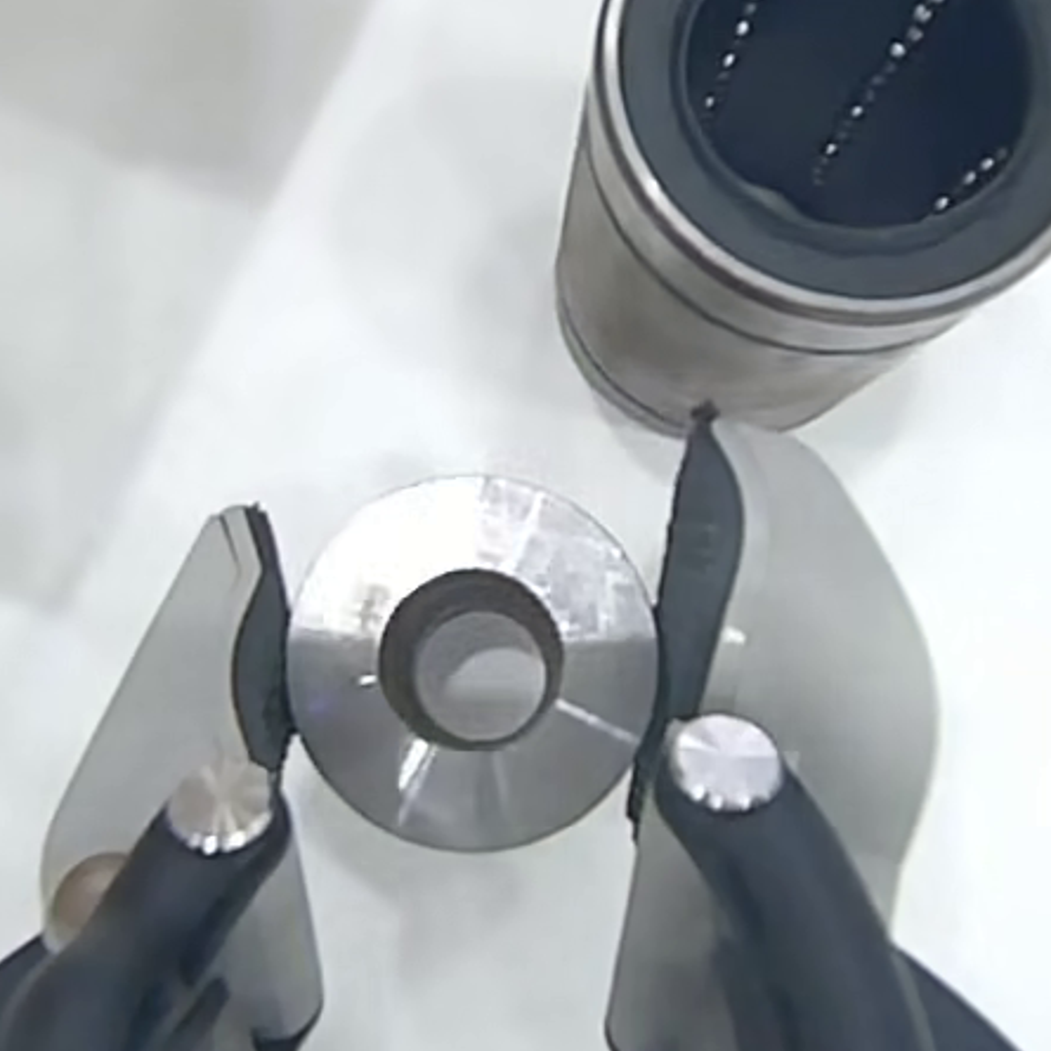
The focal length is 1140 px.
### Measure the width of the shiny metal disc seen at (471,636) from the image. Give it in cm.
It measures about 3.6 cm.

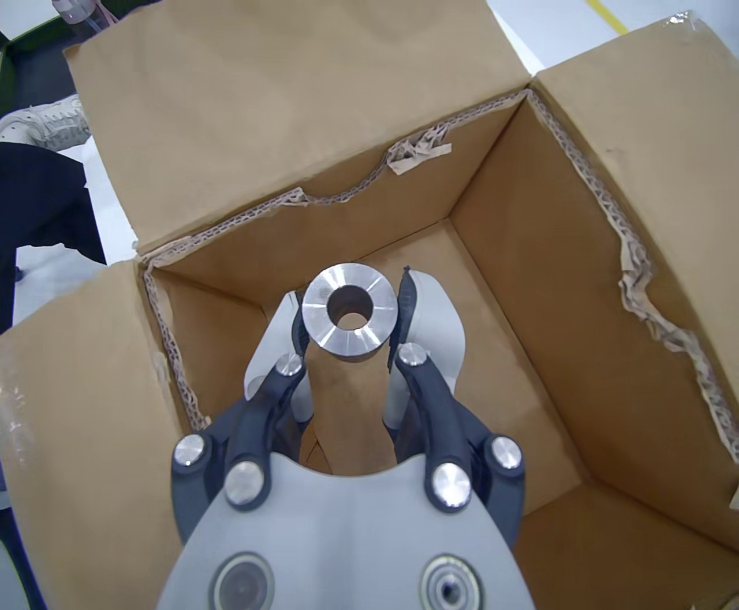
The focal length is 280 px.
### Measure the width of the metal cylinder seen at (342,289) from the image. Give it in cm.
It measures about 3.8 cm.

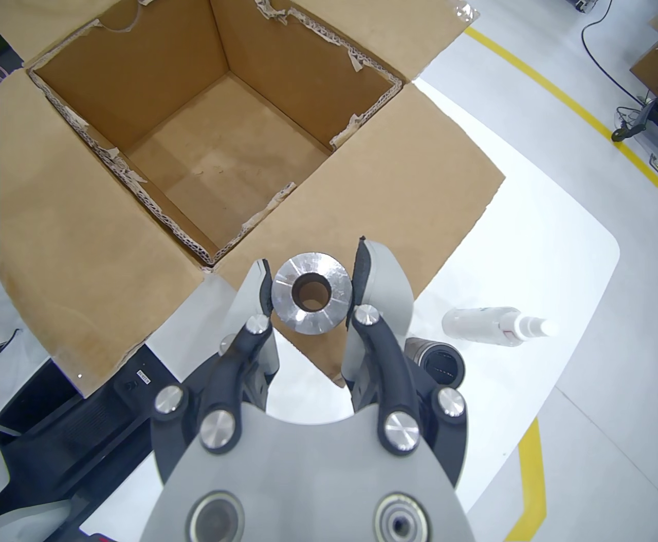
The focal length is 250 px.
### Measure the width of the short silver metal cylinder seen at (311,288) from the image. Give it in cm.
It measures about 3.6 cm.

